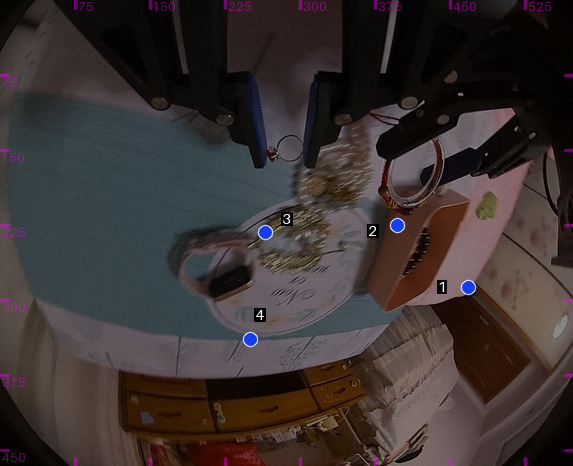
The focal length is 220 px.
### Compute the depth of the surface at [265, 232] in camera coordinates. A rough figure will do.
about 19 cm

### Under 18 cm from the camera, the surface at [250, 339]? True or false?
false

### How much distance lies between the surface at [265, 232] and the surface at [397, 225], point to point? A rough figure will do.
about 15 cm

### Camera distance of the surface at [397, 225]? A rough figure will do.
about 23 cm

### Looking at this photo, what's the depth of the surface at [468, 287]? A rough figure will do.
about 135 cm

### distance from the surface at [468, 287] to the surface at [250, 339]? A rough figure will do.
about 201 cm

